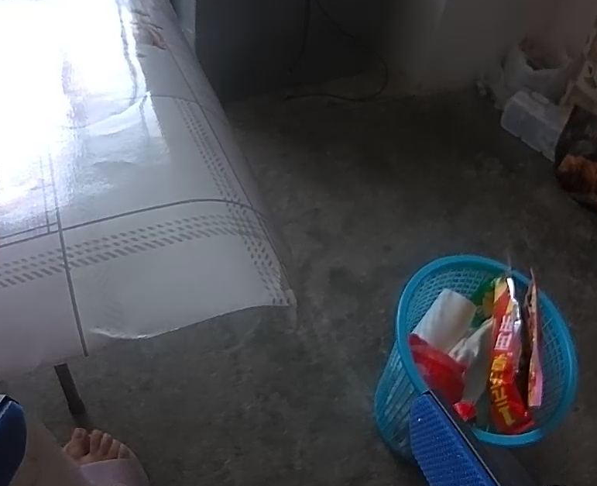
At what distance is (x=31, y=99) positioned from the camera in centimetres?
23.9

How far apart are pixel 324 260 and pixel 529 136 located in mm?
807

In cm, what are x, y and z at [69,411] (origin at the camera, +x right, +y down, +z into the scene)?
(-31.0, 23.2, 57.3)

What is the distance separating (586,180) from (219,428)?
41.55 inches

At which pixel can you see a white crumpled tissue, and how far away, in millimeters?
[444, 315], 580 millimeters

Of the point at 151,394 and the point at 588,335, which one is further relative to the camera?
the point at 588,335

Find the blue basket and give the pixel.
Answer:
[409, 380]

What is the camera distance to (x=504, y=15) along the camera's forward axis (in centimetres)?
127.8

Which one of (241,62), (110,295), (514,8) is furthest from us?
(514,8)

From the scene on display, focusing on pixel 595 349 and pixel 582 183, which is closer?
pixel 595 349

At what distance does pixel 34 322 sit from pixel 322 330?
2.011 ft

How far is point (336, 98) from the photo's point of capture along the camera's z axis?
1.196m

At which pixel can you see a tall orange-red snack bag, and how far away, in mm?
(509, 357), 499 mm

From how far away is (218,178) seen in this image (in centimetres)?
20.7

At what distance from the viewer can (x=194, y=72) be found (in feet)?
0.939

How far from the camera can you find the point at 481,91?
1.407m

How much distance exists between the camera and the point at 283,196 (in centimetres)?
91.5

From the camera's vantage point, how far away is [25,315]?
0.148m

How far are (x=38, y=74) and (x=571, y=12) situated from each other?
1.688 m

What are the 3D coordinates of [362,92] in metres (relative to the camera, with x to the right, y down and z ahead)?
(0.181, -0.401, 1.238)
